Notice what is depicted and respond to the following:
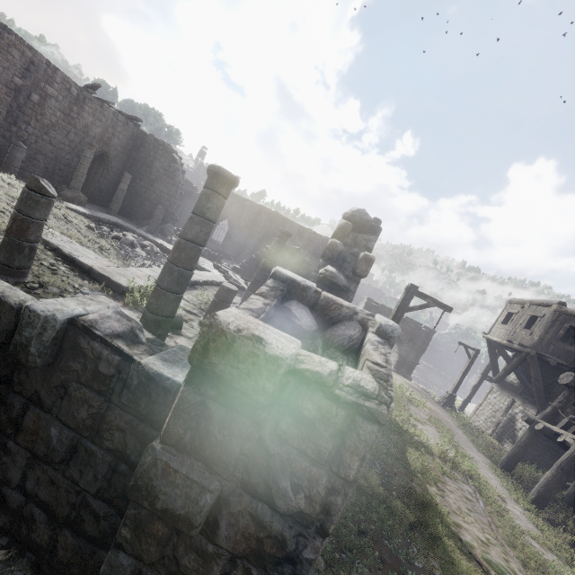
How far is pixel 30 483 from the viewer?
265 centimetres

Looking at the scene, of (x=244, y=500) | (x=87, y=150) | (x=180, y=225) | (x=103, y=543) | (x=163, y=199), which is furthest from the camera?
(x=180, y=225)

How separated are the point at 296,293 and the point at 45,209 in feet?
20.2

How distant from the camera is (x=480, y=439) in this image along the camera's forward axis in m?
15.3

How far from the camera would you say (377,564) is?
182 inches

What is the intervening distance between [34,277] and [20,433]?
5354 mm

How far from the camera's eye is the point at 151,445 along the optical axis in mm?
2041

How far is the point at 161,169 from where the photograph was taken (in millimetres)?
23484

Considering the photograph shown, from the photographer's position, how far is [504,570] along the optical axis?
5707mm

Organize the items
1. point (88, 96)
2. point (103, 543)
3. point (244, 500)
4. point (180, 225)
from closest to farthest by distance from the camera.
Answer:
point (244, 500), point (103, 543), point (88, 96), point (180, 225)

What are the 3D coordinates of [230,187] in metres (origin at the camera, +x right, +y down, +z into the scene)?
(-1.07, -1.88, 5.40)

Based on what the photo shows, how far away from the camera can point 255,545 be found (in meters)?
1.97

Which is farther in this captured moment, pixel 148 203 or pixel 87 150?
pixel 148 203

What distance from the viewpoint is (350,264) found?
4723 millimetres

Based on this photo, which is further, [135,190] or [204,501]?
[135,190]

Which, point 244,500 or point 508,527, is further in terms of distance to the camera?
point 508,527

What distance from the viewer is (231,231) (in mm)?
32688

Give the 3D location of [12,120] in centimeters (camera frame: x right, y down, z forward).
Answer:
(-1500, -908, 1566)

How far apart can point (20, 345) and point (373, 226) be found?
5.37m

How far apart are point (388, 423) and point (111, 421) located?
33.9 feet

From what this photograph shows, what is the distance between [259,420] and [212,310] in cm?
726

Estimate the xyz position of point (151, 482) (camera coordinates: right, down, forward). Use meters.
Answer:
(-0.95, 1.36, 2.02)

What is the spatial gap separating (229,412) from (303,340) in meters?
0.93
